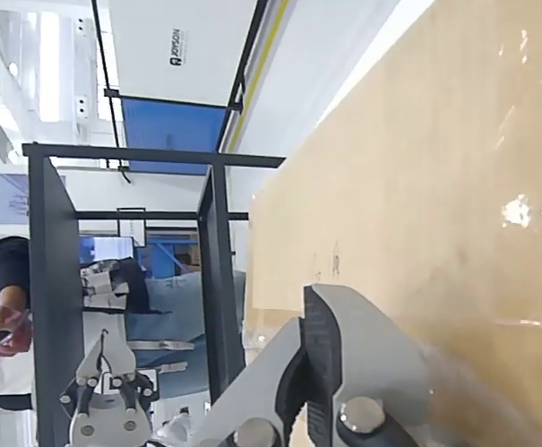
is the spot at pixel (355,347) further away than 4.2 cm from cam yes
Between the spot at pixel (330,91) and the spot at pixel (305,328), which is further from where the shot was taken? the spot at pixel (330,91)
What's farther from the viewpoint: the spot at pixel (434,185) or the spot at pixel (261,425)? the spot at pixel (434,185)
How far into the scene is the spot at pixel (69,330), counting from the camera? approximately 91.0 cm
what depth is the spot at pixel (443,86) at approximately 13.4 cm
